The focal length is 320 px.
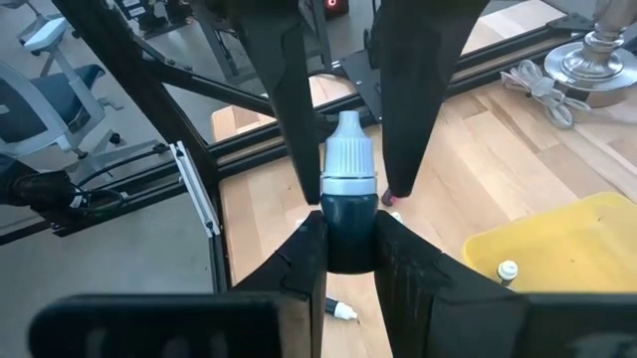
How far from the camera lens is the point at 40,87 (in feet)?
4.40

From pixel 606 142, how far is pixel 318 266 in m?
0.57

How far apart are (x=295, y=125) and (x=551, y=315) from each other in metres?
0.07

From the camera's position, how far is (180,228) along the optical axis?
1.55m

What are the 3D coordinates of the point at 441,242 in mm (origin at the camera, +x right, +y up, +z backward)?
(163, -84, -421)

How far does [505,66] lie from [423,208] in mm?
324

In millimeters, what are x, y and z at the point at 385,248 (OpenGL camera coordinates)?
(18, -18, -85)

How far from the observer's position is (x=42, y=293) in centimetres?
148.4

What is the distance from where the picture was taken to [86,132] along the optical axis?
1365mm

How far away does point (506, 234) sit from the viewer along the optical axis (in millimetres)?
408

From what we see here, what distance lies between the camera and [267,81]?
9.2 centimetres

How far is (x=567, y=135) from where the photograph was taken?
48.0cm

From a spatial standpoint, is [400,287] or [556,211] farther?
[556,211]

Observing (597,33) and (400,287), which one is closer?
(400,287)

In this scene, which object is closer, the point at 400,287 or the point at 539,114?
the point at 400,287

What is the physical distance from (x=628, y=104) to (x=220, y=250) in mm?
657

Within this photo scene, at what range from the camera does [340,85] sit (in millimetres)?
650

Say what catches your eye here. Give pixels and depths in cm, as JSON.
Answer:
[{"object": "white cap", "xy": [347, 170], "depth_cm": 9.3}]
